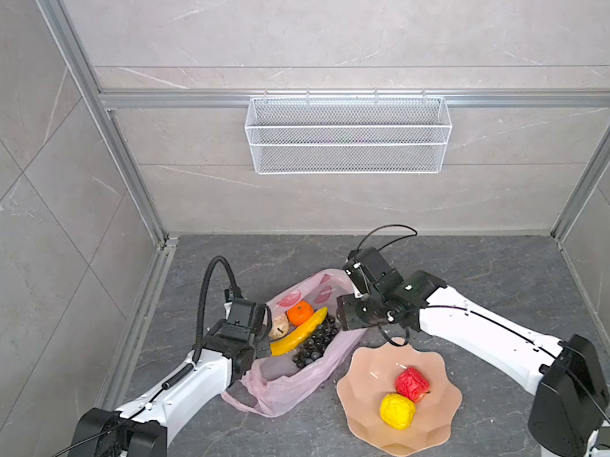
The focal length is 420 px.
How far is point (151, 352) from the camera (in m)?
0.993
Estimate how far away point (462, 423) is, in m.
0.881
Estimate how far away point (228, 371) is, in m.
0.617
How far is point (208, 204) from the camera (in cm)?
118.1
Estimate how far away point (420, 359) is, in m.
0.934
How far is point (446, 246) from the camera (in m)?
1.209
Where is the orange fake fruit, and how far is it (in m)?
(299, 312), 1.001 m
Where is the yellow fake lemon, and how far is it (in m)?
(395, 408), 0.838 m
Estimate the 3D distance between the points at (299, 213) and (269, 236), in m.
0.114
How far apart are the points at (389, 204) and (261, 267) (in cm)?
40.0
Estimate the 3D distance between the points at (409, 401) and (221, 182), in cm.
73.6
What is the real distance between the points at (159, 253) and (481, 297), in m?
0.932
